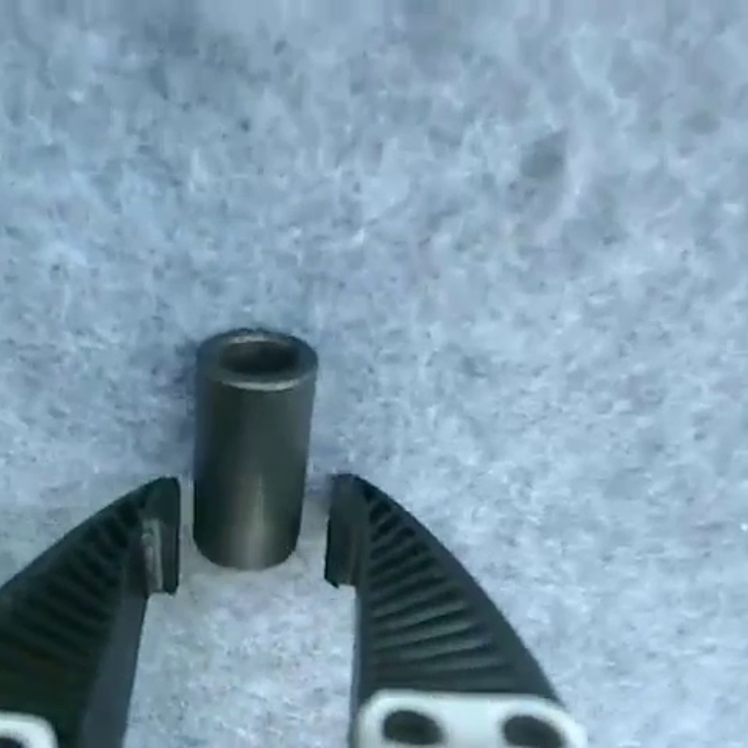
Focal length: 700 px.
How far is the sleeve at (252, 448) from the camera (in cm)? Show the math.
Real size ≈ 3.9 cm
Opposite edges: (246, 569), (258, 330)
Size in pixels = √((258 − 246)² + (569 − 330)²) = 239 px
Distance = focal length × real size / size in pixels = 700 × 3.9 / 239 = 11.4 cm
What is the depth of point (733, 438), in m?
0.12
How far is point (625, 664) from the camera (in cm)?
14.1
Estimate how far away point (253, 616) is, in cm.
13.9
